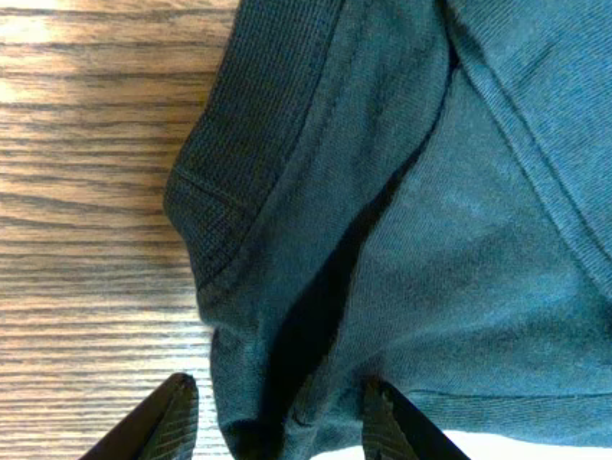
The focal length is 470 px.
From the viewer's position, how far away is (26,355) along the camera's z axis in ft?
0.37

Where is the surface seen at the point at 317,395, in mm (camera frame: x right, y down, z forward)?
(2, 38, 108)

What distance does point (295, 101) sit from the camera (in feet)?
0.30

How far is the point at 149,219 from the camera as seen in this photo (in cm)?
10.3

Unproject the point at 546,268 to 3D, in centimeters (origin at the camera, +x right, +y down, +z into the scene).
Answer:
(5.5, 0.9, 10.9)

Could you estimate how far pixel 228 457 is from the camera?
0.421 feet

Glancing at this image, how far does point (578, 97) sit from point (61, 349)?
0.13m

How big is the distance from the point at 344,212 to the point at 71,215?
61 mm

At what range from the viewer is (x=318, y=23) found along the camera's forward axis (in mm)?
89

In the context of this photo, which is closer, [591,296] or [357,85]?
[357,85]

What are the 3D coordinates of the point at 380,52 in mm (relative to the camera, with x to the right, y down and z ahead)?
(15, -35, 93)

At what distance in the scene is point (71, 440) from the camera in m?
0.12

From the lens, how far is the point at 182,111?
0.312 ft

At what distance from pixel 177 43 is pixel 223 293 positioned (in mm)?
53

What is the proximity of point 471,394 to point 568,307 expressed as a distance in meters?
0.03

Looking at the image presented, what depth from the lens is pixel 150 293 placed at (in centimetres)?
10.9

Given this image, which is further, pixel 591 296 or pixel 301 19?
pixel 591 296

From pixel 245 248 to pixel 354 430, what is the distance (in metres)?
0.06

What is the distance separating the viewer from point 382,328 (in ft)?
0.35

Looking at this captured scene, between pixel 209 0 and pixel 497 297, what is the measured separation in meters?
0.09

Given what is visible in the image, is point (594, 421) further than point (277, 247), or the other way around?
point (594, 421)
